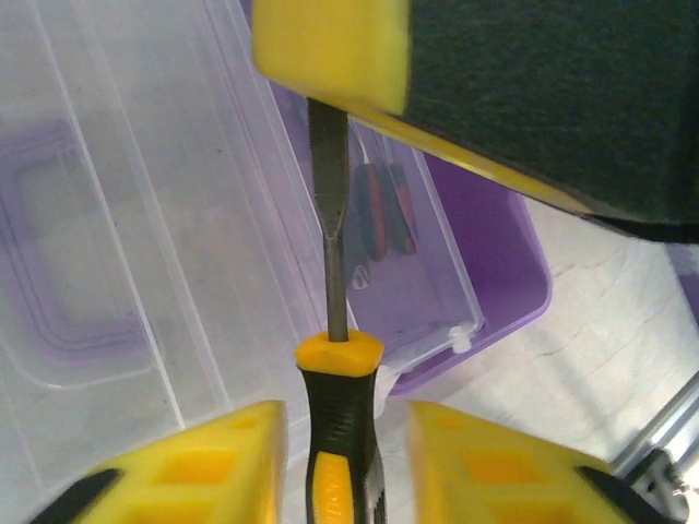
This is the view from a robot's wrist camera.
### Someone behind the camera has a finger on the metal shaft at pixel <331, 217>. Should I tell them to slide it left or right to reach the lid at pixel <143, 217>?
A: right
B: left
B: left

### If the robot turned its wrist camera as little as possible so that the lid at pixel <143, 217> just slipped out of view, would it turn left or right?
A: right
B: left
A: right

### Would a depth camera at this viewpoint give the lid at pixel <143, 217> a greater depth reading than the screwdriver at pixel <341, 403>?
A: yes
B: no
A: yes

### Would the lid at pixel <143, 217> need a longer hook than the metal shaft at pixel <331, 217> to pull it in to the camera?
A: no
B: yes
B: yes

